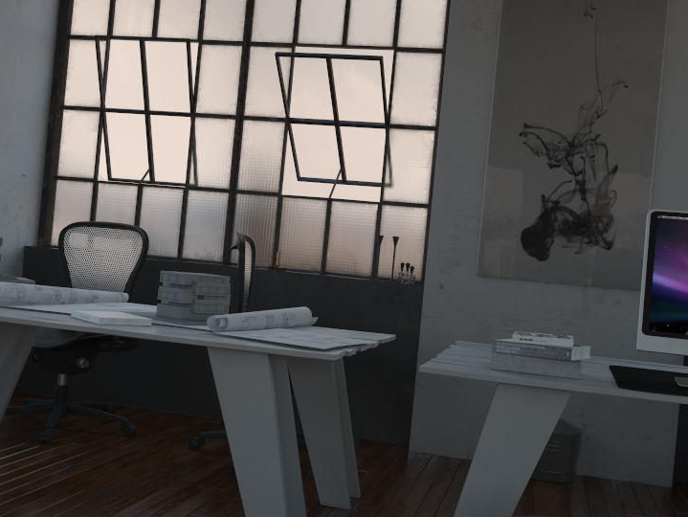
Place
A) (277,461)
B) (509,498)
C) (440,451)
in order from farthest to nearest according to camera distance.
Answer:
(440,451) > (277,461) > (509,498)

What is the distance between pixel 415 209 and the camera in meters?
4.92

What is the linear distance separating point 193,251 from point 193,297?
1989 mm

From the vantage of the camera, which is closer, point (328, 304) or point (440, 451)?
point (440, 451)

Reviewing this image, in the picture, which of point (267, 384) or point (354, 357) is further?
point (354, 357)

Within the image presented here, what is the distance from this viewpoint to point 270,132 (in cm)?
514

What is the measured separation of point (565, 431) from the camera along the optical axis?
4.13 m

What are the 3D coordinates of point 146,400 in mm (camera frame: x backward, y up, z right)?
(-5108, -852, -1181)

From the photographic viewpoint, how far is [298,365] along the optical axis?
3.46 meters

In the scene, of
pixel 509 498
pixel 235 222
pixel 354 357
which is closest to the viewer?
pixel 509 498

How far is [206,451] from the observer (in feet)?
13.6

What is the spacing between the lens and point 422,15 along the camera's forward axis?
4.94 meters

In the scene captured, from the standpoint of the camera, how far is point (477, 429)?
448 cm

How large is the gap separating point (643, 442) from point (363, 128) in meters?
2.34

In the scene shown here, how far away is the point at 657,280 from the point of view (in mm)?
2771

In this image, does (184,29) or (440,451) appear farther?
(184,29)

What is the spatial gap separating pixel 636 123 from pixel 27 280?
9.94 feet

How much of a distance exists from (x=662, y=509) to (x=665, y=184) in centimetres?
161

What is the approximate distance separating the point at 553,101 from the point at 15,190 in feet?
10.5

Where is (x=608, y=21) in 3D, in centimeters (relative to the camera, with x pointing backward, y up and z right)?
(-437, 123, 137)

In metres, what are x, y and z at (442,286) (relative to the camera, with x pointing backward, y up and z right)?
(-4.55, -0.15, 0.53)

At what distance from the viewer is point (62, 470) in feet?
11.8

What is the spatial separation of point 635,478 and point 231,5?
3571 mm
